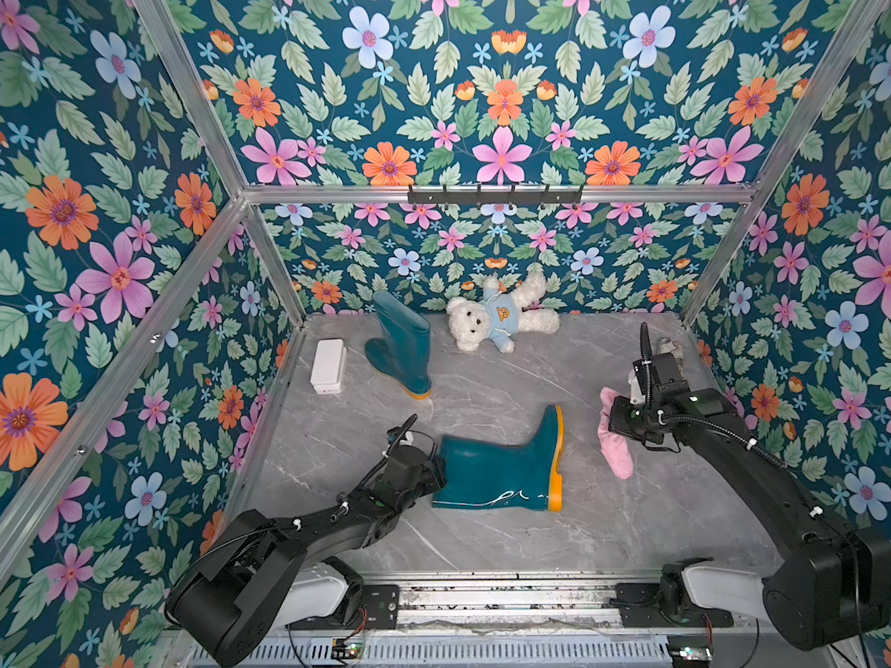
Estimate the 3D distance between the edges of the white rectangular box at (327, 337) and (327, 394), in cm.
16.1
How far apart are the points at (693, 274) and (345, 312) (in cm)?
101.9
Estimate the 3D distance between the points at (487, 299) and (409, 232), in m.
0.27
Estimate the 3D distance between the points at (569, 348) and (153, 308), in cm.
93.5
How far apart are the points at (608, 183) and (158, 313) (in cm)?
94.7
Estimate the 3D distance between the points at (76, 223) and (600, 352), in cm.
110.0
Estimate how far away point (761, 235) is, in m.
0.96
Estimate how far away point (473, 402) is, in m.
1.04
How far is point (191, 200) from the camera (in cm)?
81.7
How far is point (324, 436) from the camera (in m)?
0.99
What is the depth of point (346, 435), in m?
0.98
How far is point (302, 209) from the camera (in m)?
0.99
